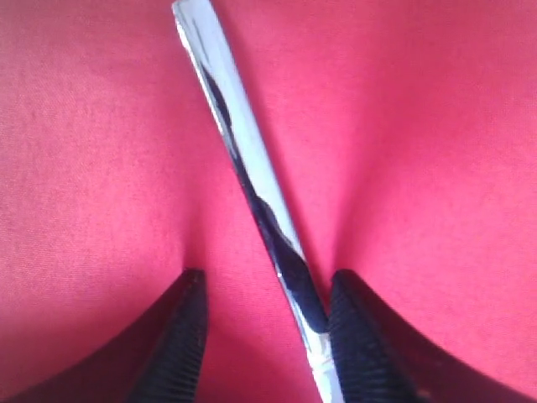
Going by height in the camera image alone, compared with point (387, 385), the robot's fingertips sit higher.
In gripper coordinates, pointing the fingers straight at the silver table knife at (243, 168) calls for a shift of 0.8cm left and 3.9cm up.
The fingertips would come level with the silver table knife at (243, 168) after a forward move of 0.6cm.
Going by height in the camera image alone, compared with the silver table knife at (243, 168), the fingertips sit lower.
